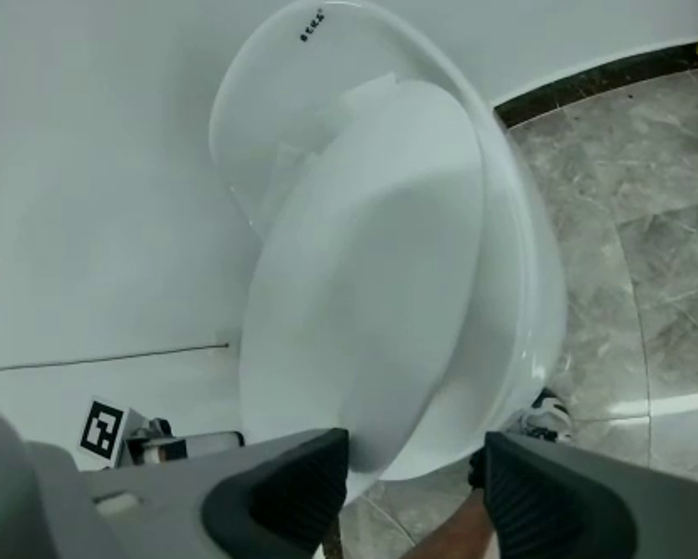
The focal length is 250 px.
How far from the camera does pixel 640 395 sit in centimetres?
24.3

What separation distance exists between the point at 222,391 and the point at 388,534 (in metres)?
0.73

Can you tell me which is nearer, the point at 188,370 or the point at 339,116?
the point at 339,116

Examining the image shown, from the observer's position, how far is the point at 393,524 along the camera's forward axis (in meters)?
0.60

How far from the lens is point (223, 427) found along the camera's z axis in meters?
0.75

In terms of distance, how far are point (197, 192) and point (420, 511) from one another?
129.7cm

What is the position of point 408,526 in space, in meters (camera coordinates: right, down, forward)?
(0.139, 0.758, 0.558)

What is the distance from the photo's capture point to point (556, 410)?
0.35 metres

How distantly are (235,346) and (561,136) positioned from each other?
3.890 feet

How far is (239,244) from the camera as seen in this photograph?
969mm

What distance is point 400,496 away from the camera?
614 mm

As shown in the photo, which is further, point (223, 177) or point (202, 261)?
point (202, 261)

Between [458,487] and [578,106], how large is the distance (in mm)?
1109

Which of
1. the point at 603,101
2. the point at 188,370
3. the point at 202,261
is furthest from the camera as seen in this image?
the point at 202,261

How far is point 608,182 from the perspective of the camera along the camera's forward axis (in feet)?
1.24

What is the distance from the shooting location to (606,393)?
0.30 m

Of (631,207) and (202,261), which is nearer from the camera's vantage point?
(631,207)

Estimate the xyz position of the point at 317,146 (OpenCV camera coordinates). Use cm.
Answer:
(-5.8, -22.1, 41.6)

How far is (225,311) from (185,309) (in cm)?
13.4

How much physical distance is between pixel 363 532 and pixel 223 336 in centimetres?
87.1

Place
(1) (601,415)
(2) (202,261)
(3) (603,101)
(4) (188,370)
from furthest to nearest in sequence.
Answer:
(2) (202,261), (4) (188,370), (3) (603,101), (1) (601,415)

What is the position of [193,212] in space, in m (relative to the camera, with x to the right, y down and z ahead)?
(-0.563, -0.244, 0.886)

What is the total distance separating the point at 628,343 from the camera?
0.29 metres
